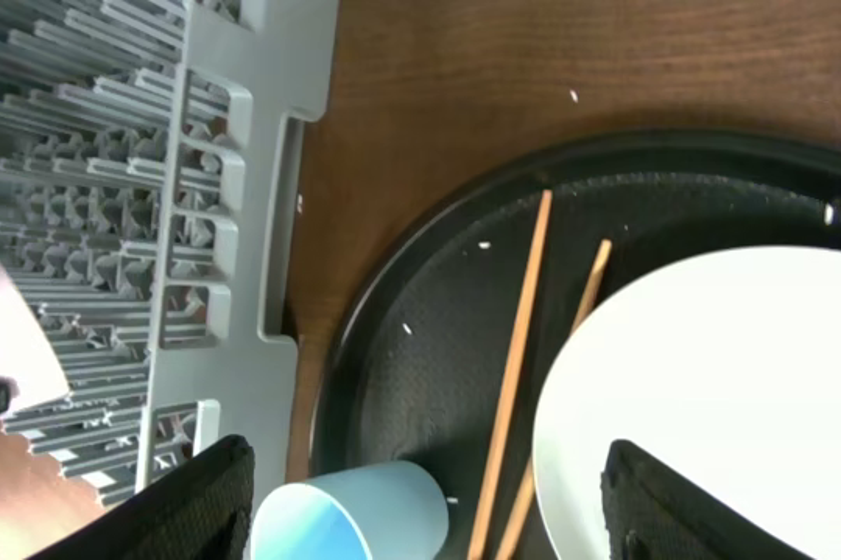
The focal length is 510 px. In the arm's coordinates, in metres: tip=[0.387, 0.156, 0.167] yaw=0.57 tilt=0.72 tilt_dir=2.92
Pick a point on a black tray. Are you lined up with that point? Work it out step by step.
Black tray: pixel (681, 193)
Spot straight below the gripper: (613, 374)
Gap right in the picture ≈ 0.031 m
Gap up in the picture ≈ 0.083 m
Picture right, in the arm's axes = (cos(yaw), sin(yaw)) = (cos(0.57), sin(0.57)) = (0.842, 0.540)
Picture up, in the arm's axes = (-sin(yaw), cos(yaw)) = (-0.540, 0.842)
Move = gap right * picture right + gap up * picture up = 0.031 * (0.842, 0.540) + 0.083 * (-0.540, 0.842) = (-0.019, 0.087) m
New position = tip + move = (0.387, 0.156) + (-0.019, 0.087) = (0.368, 0.243) m
Distance to move = sqrt((-0.019)^2 + 0.087^2) = 0.089 m
Lined up (within 0.02 m)? 0.089 >= 0.02, so no
